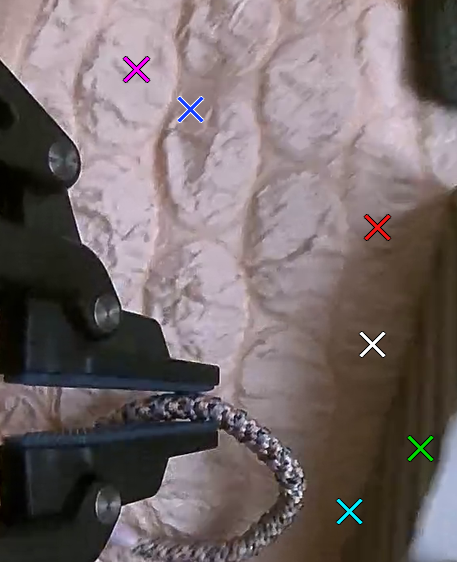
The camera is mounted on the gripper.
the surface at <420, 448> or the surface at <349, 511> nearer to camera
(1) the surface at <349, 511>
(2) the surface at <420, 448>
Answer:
(2) the surface at <420, 448>
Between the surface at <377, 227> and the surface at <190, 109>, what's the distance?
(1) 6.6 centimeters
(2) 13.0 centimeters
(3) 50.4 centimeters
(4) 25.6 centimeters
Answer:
(1) 6.6 centimeters
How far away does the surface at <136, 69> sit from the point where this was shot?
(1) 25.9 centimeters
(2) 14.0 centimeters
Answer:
(2) 14.0 centimeters
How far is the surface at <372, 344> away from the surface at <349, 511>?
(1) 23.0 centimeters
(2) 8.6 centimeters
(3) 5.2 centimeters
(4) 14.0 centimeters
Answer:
(3) 5.2 centimeters
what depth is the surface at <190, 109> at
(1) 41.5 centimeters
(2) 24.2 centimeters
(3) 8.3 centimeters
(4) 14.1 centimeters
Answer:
(4) 14.1 centimeters
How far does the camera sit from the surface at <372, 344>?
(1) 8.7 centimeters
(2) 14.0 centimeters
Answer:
(2) 14.0 centimeters
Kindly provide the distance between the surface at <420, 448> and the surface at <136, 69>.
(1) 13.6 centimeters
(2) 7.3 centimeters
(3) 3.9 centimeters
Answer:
(1) 13.6 centimeters
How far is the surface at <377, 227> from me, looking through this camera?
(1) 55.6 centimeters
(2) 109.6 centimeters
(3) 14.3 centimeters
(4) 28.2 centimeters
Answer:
(3) 14.3 centimeters
